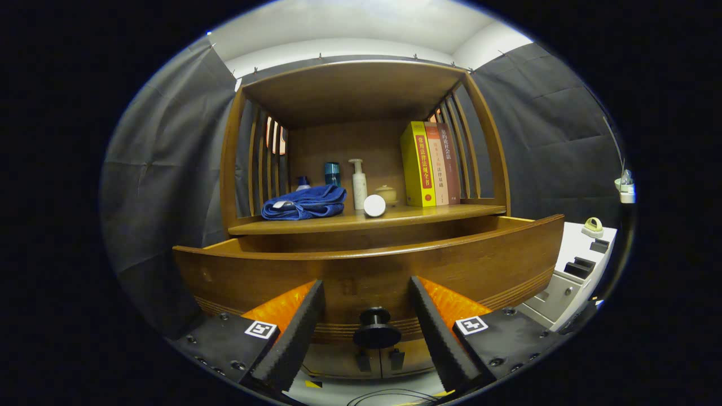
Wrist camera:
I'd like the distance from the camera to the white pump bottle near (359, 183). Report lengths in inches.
25.4 inches, roughly.

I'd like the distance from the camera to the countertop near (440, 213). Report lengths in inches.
12.9 inches, roughly.

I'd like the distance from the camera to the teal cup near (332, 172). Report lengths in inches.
25.0 inches, roughly.

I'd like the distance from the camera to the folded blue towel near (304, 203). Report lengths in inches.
16.0 inches, roughly.

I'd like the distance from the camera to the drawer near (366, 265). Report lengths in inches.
6.0 inches, roughly.

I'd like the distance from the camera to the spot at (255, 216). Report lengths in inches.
16.6 inches, roughly.

